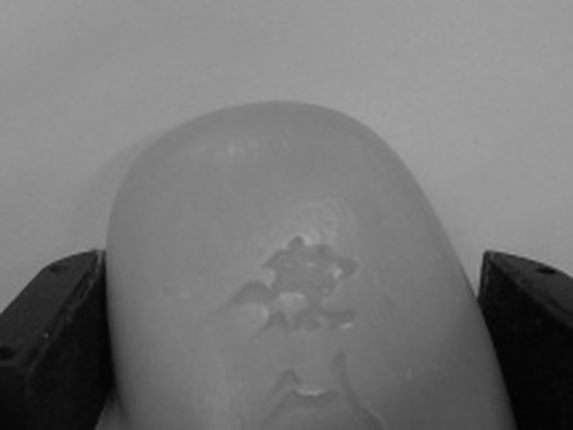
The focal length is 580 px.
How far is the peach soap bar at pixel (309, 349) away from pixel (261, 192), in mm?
24 millimetres

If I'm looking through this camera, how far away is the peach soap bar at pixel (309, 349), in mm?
73 millimetres

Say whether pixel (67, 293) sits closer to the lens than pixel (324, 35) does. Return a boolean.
true

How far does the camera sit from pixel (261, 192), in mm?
83 millimetres

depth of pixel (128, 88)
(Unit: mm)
123 millimetres

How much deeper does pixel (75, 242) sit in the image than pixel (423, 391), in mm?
34 millimetres

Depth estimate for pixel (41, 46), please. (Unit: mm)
125 millimetres

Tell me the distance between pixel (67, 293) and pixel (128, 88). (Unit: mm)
60 millimetres

